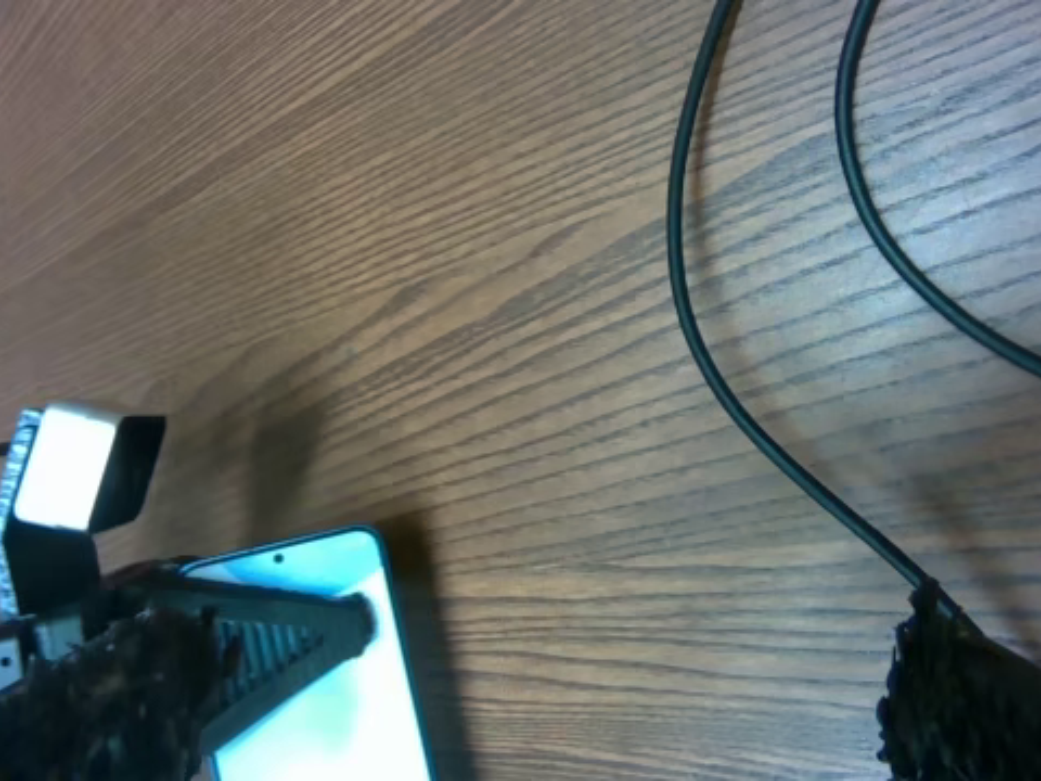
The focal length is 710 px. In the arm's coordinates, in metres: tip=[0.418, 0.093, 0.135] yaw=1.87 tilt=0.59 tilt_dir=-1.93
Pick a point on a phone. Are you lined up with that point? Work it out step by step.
Phone: at (341, 734)
Spot straight below the gripper: (774, 465)
Gap right in the image ≈ -0.160 m
Gap up in the image ≈ -0.120 m
Image right, in the arm's axes = (cos(yaw), sin(yaw)) = (cos(1.87), sin(1.87)) = (-0.295, 0.956)
Image up, in the arm's axes = (-sin(yaw), cos(yaw)) = (-0.956, -0.295)
Move = gap right × image right + gap up × image up = -0.160 × (-0.295, 0.956) + (-0.120) × (-0.956, -0.295) = (0.162, -0.118) m
New position = tip + move = (0.418, 0.093) + (0.162, -0.118) = (0.580, -0.025) m
Length of the move = √(0.162² + (-0.118)²) = 0.200 m
Lined up (within 0.02 m)? 0.200 ≥ 0.02, so no
